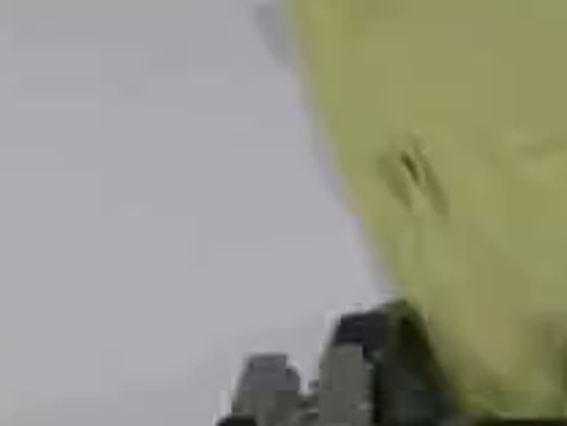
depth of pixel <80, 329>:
0.256m.
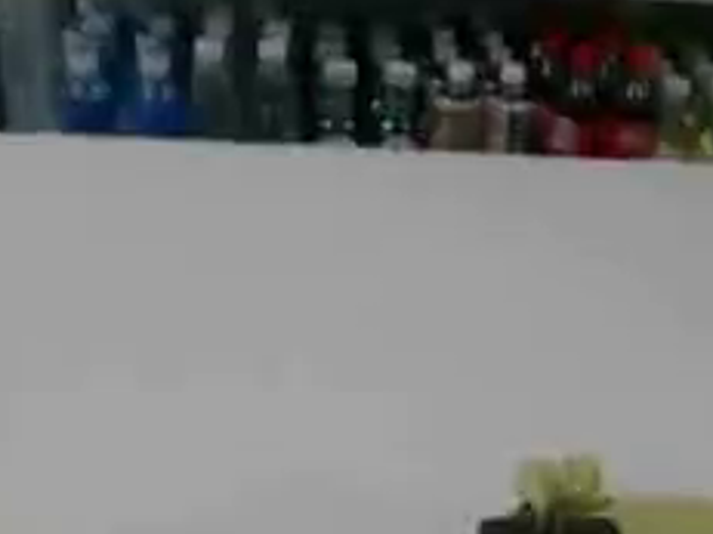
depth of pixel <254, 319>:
0.382m.
